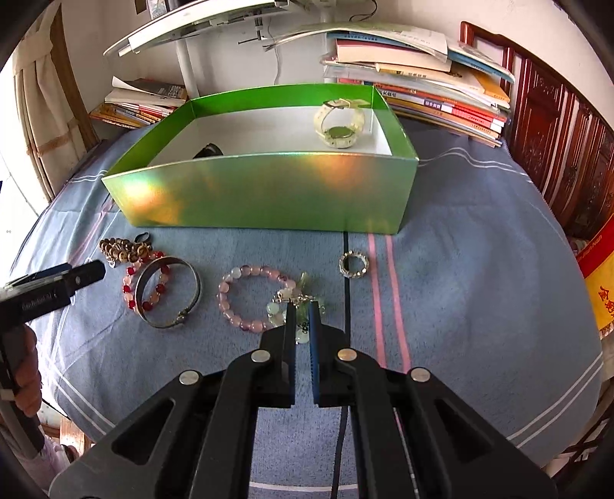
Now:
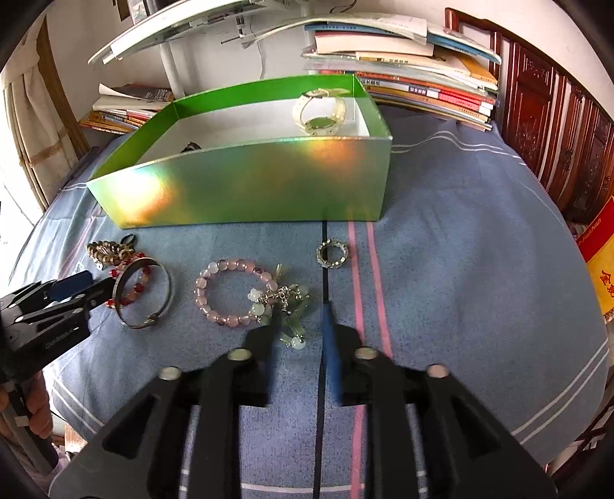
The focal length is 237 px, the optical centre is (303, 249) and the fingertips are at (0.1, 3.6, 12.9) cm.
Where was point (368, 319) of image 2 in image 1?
[387, 327]
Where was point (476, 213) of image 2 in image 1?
[485, 230]
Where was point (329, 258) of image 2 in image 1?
[350, 268]
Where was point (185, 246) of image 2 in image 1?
[204, 249]
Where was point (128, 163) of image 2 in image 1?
[143, 161]
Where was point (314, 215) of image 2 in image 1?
[335, 226]
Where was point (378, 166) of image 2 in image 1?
[402, 183]
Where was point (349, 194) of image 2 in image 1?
[370, 207]
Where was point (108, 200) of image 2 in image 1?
[122, 197]
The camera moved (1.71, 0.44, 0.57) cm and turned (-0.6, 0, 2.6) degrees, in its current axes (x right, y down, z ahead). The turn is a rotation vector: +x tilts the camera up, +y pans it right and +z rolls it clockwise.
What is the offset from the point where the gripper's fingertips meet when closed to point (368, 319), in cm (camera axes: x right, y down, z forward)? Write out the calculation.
Match in image 1: (387, 327)
Lens distortion: too large to triangulate
Depth by eye: about 13.6 cm
Right of the camera: about 4.0 cm
Down from the camera: about 4.2 cm
From the fingertips = (right, down, depth) - fingertips = (4.0, 4.2, 13.6) - (0.1, 3.6, 12.9) = (3.9, 0.6, 0.7) cm
Would the fingertips close on that exact spot? maybe
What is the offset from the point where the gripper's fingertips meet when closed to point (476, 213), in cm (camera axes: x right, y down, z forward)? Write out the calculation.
Match in image 1: (485, 230)
Lens distortion: too large to triangulate
Depth by eye: about 17.4 cm
Right of the camera: about 15.9 cm
Down from the camera: about -3.3 cm
From the fingertips = (right, down, depth) - fingertips = (15.9, -3.3, 17.4) - (0.1, 3.6, 12.9) = (15.8, -6.9, 4.5) cm
Would the fingertips close on that exact spot? no
